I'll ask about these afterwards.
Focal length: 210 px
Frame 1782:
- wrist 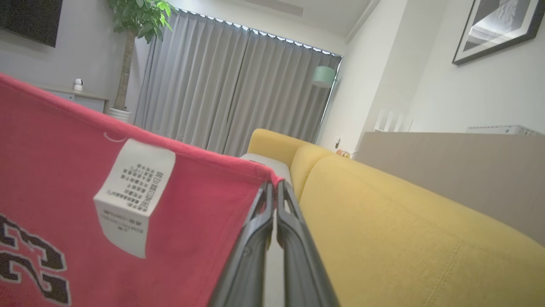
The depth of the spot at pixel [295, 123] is 3.53 m.
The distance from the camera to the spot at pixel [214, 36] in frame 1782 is 3.34 m.
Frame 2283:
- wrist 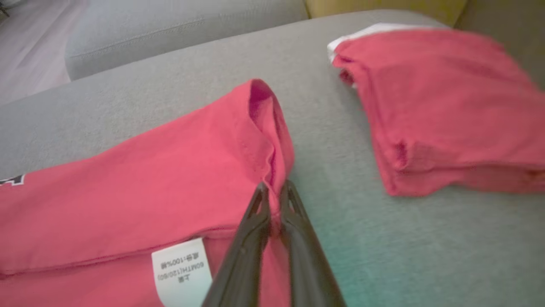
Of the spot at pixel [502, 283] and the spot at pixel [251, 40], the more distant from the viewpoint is the spot at pixel [251, 40].
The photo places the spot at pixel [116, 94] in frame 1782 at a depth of 2.97 m.
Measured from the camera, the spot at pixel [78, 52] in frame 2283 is 0.42 m away.
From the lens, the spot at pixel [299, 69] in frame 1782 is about 3.39 m away.
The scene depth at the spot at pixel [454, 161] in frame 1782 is 0.68 m.
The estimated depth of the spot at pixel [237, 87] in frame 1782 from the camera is 3.47 m.
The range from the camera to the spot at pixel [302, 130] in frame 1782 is 3.55 m.
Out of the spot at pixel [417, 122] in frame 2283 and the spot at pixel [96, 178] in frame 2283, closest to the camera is the spot at pixel [417, 122] in frame 2283.
